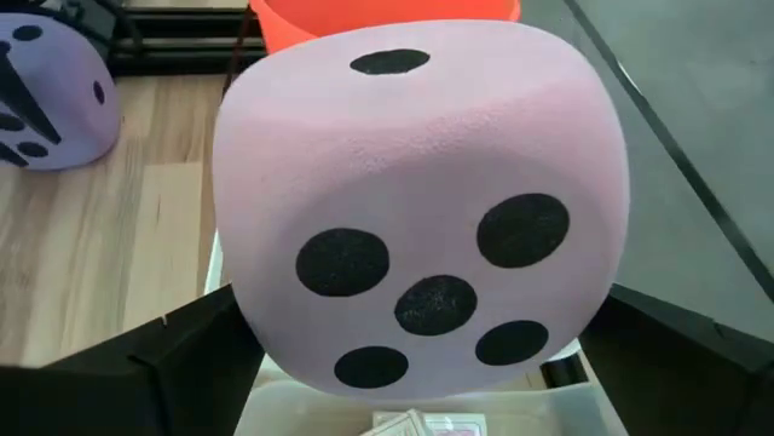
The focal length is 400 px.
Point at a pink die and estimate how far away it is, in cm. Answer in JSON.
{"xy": [420, 162], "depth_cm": 5.8}
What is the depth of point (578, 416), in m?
0.217
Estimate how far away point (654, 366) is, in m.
0.077
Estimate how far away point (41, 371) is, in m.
0.043
